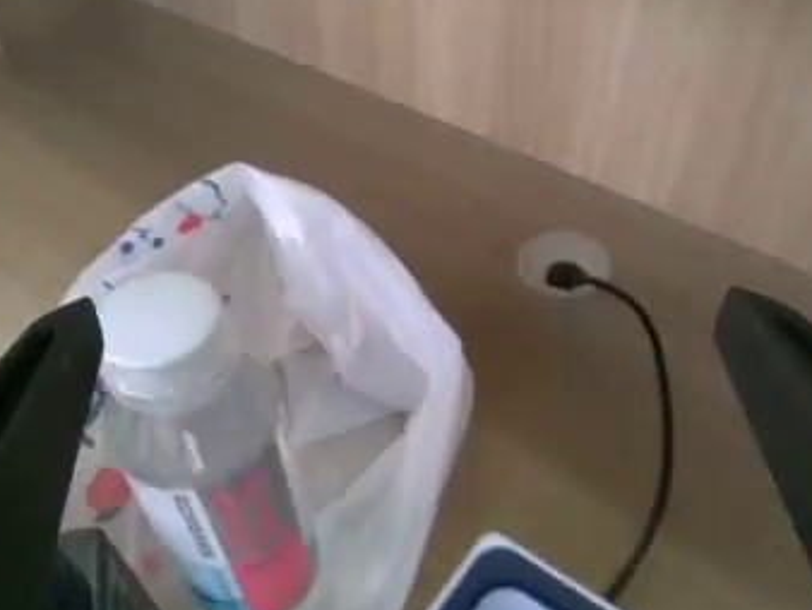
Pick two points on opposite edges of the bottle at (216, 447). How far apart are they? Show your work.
True size ≈ 5.1 cm
Edge pixels: (121, 469), (278, 433)
Size in pixels = √((278 - 121)² + (469 - 433)²) = 161 px
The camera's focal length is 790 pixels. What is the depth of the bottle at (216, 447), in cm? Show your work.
Distance from the camera = focal length · true size / size in pixels = 790 · 5.1 / 161 = 25.0 cm
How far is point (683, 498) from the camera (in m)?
0.387
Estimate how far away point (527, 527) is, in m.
0.380
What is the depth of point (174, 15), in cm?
76.6
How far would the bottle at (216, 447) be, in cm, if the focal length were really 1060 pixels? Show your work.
Distance from the camera = focal length · true size / size in pixels = 1060 · 5.1 / 161 = 33.6 cm
